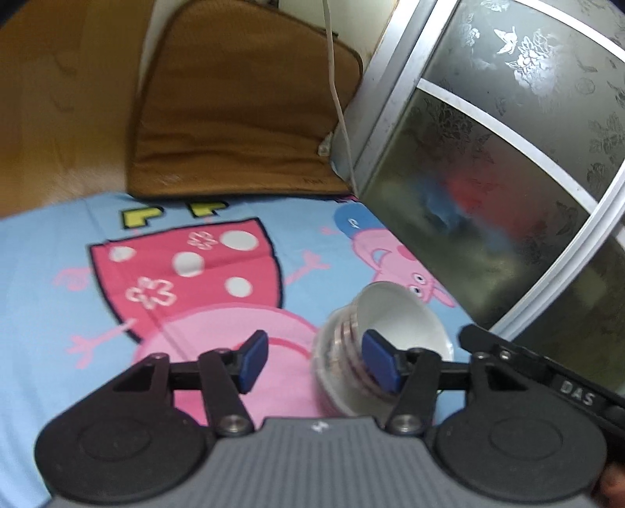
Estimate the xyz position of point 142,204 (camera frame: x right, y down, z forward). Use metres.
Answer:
(-0.222, -0.080, 0.311)

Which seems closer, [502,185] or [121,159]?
[121,159]

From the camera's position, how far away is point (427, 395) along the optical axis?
0.229ft

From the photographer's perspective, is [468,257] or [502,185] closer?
[502,185]

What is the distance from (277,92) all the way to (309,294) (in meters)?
0.331

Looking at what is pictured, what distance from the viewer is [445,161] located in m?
0.482

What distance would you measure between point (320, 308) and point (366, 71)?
0.491 m

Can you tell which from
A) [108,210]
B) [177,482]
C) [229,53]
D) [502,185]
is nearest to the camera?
[177,482]

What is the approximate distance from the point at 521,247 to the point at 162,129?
1.962ft

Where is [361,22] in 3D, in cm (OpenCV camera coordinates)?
(7.9, -45.4, 39.1)

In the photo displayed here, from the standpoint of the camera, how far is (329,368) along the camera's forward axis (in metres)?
0.200

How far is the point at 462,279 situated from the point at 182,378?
1.785ft

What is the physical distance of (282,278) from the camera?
0.968ft

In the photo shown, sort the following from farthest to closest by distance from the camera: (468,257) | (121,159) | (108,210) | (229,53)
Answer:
1. (468,257)
2. (121,159)
3. (229,53)
4. (108,210)

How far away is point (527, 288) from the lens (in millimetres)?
412

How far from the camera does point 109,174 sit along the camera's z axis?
32.2cm

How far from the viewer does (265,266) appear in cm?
29.9

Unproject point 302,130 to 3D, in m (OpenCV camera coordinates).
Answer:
(-0.030, -0.254, 0.498)

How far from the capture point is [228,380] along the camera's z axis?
3.11 inches

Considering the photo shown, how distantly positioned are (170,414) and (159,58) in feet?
1.319

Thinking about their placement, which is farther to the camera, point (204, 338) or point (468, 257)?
point (468, 257)

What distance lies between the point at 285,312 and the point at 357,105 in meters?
0.472

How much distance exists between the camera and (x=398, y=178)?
57.3 centimetres
